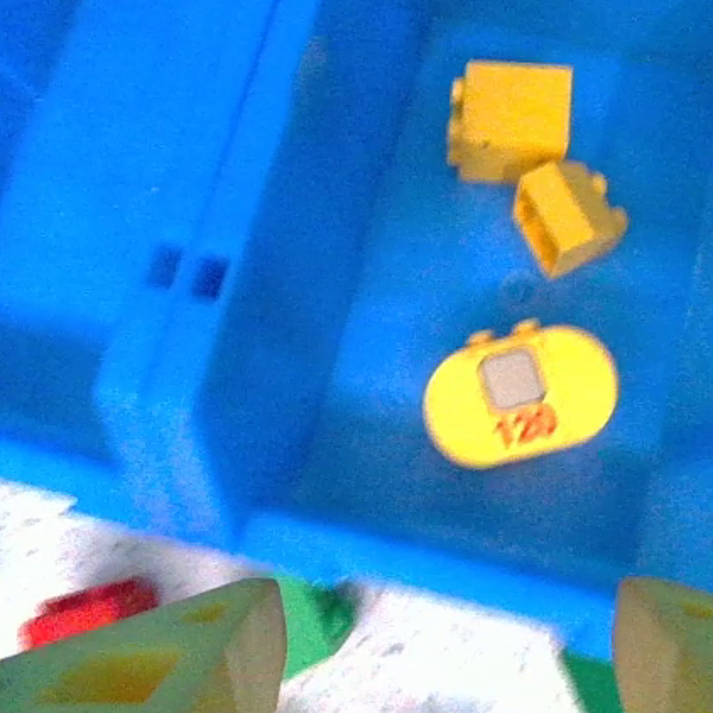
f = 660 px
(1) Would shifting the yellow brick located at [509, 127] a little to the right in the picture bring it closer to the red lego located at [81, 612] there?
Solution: No.
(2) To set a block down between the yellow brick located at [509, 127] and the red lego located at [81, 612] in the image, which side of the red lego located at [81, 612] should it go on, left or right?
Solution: Right.
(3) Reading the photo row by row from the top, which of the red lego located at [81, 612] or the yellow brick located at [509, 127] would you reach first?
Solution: The yellow brick.
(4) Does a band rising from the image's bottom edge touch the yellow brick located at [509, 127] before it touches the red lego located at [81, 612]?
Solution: No.
